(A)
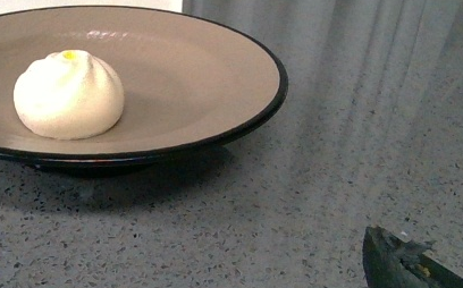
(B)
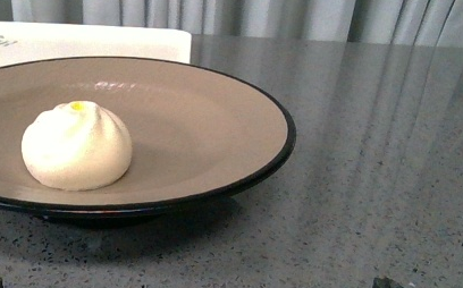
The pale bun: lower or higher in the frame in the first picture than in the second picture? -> higher
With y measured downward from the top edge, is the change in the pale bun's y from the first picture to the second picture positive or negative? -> positive
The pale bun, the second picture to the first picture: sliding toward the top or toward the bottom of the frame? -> toward the top
